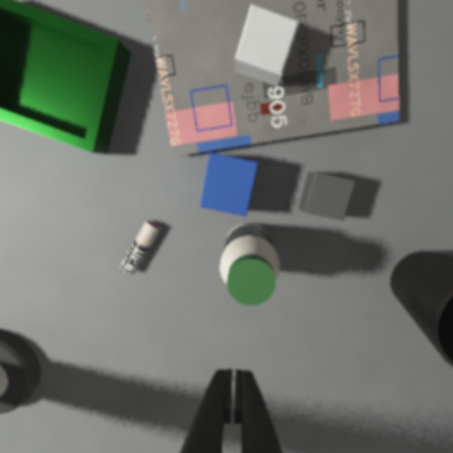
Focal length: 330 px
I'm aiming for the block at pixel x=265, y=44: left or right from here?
right
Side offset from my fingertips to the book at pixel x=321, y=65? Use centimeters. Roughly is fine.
6 cm right
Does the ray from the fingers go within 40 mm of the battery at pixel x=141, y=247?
nope
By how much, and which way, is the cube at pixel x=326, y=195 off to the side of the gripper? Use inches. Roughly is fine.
3 in right
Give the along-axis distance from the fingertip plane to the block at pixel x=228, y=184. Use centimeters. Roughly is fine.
about 13 cm
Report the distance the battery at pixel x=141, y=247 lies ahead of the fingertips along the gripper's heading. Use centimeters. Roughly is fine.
about 16 cm
